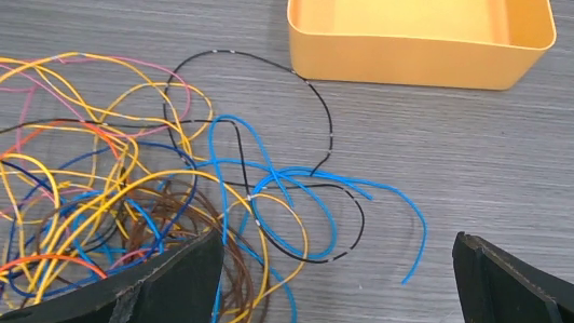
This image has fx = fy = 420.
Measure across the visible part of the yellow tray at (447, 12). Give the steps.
True size ≈ 19.1 cm
Edges: (288, 13), (550, 13)
Apparent size = 550 - 288 = 262 px
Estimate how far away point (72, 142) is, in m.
0.29
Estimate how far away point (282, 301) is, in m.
0.28
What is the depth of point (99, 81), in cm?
30.6
